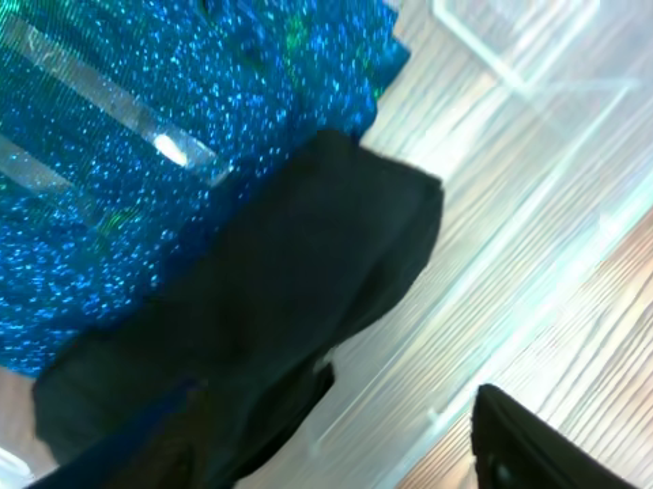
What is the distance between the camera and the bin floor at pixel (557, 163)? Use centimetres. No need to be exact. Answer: 26 cm
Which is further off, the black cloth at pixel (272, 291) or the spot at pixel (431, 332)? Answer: the spot at pixel (431, 332)
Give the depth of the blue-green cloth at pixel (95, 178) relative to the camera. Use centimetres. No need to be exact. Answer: 19 cm
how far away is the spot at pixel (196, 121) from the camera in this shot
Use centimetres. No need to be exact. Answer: 19 cm
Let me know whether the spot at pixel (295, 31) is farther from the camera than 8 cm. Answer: yes
